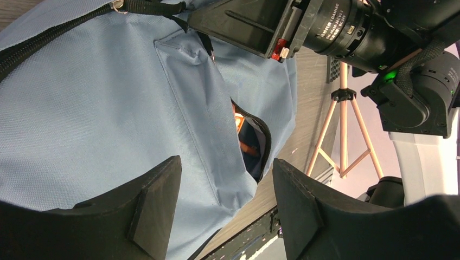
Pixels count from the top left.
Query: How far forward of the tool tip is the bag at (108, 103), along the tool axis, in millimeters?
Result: Along the gripper's pointing direction, the bag at (108, 103) lies ahead of the fingertips by 66 mm.
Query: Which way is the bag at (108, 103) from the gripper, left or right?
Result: Relative to the end effector, the bag at (108, 103) falls on the left.
